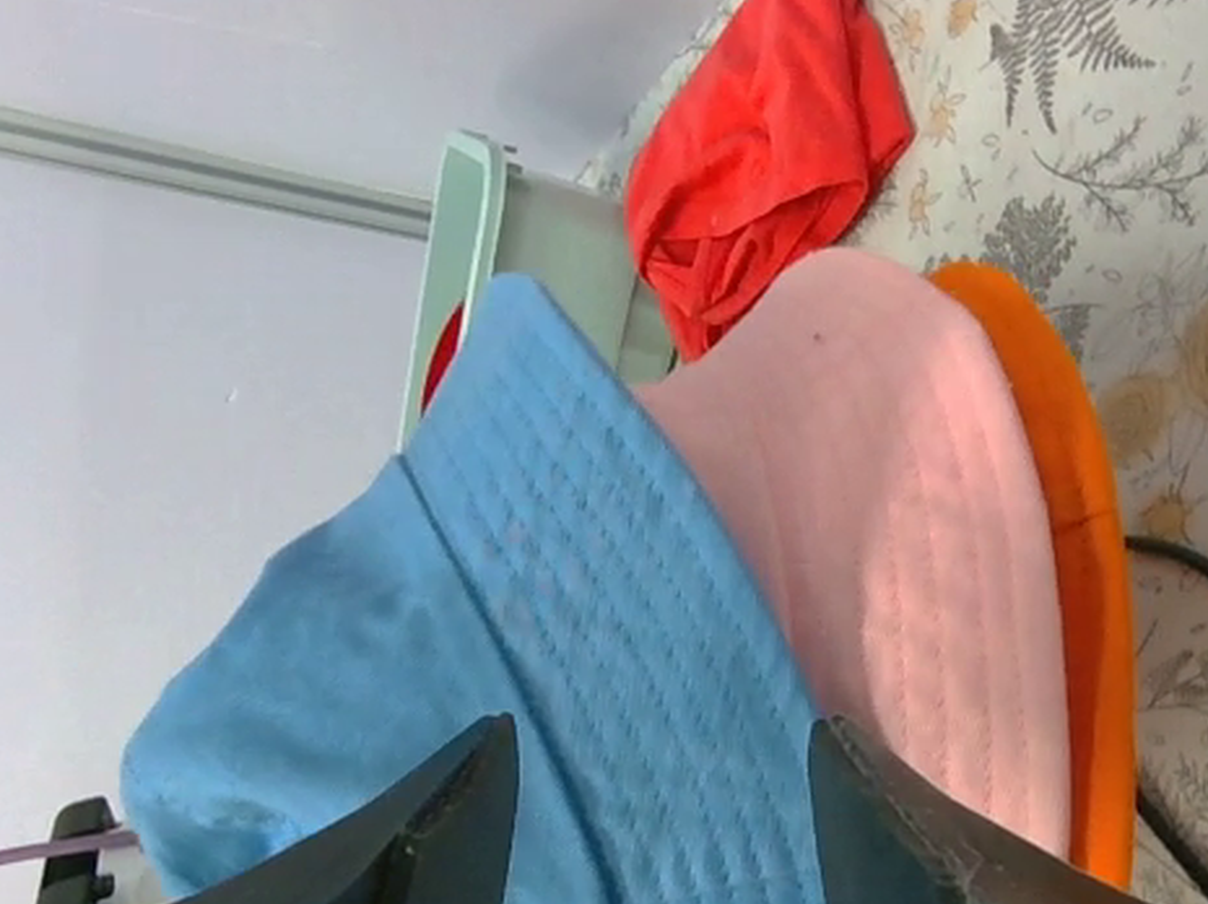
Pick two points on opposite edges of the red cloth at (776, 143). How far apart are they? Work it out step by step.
Actual size ≈ 17.6 cm
Edge pixels: (661, 303), (869, 14)
Size in the image = √((869 - 661)² + (303 - 14)²) = 356 px
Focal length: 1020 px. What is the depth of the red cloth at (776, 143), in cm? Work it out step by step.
Depth = focal length × actual size / size in the image = 1020 × 17.6 / 356 = 50.4 cm
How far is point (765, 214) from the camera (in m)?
0.496
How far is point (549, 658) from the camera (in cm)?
19.9
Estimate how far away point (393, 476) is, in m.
0.236
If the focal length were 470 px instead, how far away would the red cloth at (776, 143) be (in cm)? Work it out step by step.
Depth = focal length × actual size / size in the image = 470 × 17.6 / 356 = 23.2 cm
